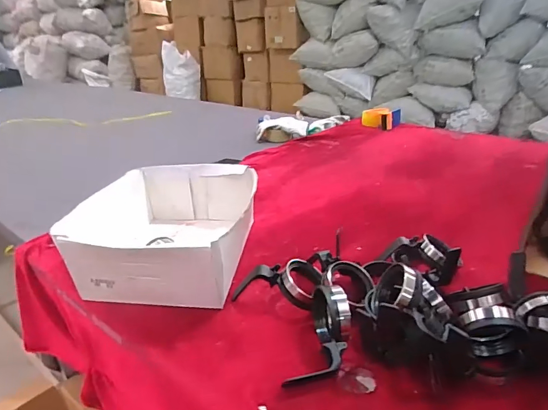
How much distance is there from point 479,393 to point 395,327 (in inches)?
4.08

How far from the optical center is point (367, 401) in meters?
0.43

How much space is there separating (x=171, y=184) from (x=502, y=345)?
0.60 meters

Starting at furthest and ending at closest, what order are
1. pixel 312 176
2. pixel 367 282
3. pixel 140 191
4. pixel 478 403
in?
pixel 312 176 > pixel 140 191 > pixel 367 282 > pixel 478 403

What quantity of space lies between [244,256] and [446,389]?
36.6 cm

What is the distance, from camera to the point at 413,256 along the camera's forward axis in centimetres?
62.3

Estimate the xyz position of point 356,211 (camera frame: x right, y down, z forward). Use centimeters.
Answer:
(17.6, 1.3, 85.3)

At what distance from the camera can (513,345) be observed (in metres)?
0.46

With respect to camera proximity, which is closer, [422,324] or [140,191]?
[422,324]

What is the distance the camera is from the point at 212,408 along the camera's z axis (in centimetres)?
45.2

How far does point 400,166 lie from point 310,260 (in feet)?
1.99

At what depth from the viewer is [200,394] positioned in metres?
0.46

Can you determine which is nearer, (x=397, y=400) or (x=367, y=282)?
(x=397, y=400)

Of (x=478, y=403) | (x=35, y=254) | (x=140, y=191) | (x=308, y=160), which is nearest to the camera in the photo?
(x=478, y=403)

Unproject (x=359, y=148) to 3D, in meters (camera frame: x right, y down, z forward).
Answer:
(0.271, -0.177, 1.267)

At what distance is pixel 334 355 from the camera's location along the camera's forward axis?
1.467ft

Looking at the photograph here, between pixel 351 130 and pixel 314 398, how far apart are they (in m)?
1.17

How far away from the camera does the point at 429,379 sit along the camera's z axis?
0.44 m

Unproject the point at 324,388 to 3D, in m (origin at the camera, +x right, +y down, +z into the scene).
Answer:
(0.055, 0.200, 0.434)

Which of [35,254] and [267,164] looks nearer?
[35,254]

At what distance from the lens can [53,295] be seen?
25.73 inches

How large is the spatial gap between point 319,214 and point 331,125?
76.5 cm

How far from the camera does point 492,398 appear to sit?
41.6cm
